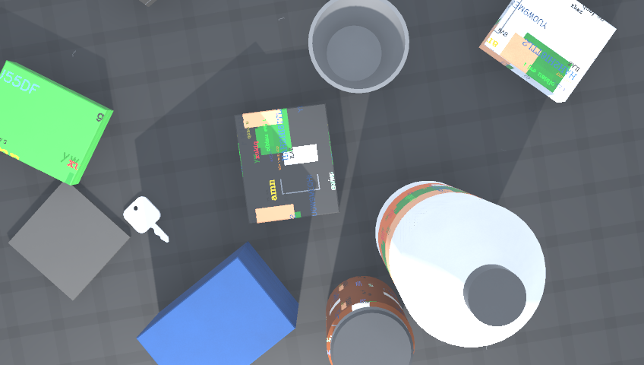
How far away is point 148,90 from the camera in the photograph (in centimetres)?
77.8

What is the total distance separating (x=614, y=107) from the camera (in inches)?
30.68

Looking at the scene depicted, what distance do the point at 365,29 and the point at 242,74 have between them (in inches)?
4.32

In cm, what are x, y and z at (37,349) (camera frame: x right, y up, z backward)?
(-24.2, -14.2, -78.9)

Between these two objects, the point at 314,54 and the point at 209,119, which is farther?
the point at 209,119

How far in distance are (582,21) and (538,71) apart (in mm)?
53

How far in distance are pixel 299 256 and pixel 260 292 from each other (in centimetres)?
10.4

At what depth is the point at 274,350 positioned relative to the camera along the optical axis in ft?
2.591

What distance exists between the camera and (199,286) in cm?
69.8

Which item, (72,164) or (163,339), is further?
(72,164)

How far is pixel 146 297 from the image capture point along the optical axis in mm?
787

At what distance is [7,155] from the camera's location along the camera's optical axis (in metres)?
0.781

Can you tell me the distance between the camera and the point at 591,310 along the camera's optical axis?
0.788 m

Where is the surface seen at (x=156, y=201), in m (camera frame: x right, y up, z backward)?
(-0.140, -0.016, -0.783)

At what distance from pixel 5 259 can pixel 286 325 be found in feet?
0.865

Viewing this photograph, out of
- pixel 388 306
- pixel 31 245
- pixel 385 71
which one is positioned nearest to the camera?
pixel 388 306

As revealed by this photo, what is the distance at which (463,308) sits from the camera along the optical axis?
19.76 inches
